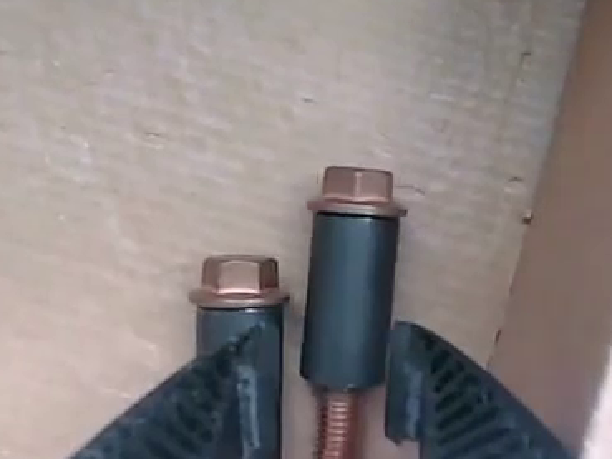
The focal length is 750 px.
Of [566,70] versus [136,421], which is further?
[566,70]

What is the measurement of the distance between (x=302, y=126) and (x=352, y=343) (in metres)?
0.05

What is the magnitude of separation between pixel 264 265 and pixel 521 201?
0.06 meters

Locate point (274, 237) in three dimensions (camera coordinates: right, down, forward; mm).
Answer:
(-7, 2, 173)

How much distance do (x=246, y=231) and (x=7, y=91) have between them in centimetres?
6.4

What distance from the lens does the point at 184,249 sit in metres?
0.17

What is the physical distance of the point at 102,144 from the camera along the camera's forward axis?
0.580 feet

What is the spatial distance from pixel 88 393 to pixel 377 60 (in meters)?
0.10

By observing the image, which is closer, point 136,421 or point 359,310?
point 136,421

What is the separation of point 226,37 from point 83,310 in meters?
0.07

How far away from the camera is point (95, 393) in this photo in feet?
0.58

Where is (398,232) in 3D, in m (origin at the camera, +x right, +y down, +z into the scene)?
(0.020, 0.001, 0.158)

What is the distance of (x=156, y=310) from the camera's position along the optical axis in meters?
0.18

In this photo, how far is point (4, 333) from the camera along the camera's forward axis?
0.593 ft

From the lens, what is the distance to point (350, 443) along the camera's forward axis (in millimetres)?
164

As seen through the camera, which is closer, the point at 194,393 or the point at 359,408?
the point at 194,393

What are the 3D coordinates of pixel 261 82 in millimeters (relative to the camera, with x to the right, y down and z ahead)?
(-10, -34, 172)

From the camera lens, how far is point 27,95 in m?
0.18

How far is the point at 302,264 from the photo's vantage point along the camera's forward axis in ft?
0.56

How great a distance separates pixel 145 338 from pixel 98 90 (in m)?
0.06

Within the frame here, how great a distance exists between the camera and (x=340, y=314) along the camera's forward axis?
154 millimetres
